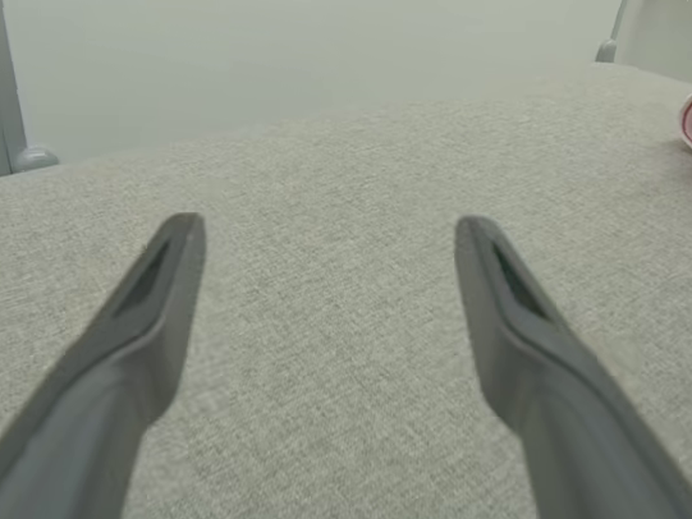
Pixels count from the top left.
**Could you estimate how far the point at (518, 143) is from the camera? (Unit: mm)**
It's roughly 364 mm from the lens.

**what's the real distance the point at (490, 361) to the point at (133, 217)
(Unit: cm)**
21.2 cm

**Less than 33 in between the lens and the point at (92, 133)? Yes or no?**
Yes

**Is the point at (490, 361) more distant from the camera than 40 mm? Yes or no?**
Yes

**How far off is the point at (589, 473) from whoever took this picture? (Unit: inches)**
It's roughly 2.7 in from the lens.

